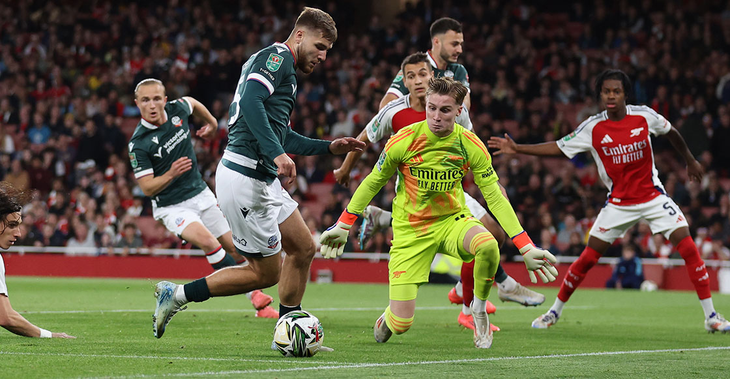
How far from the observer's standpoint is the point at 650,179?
18.4m

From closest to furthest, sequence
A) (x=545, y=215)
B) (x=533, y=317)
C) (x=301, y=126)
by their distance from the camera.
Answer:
(x=533, y=317) → (x=545, y=215) → (x=301, y=126)

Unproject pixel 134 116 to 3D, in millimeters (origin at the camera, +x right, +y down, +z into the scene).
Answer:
(-5641, -1787, 46187)

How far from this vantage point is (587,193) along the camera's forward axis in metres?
36.7

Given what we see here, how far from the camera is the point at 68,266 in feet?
126

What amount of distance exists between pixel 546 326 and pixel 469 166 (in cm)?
421

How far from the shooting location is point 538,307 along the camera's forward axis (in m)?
24.1

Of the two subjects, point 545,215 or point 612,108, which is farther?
point 545,215

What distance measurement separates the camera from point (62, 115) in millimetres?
46000

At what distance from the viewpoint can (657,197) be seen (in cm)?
1822

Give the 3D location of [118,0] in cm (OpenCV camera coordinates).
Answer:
(-695, -532, 5328)

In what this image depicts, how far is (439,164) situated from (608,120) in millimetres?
4991

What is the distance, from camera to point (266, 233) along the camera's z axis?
42.3ft

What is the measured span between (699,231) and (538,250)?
22.6m

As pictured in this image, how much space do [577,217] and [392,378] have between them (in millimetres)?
26307

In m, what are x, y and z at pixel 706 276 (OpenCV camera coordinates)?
(3.23, 0.82, 17.81)

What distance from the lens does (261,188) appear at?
12875 millimetres

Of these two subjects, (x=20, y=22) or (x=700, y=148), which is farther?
(x=20, y=22)

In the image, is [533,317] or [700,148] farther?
[700,148]

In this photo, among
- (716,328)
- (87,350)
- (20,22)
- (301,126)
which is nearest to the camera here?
(87,350)

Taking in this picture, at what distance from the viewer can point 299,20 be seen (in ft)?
42.9

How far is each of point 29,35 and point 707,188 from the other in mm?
21706

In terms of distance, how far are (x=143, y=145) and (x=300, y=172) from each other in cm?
2222
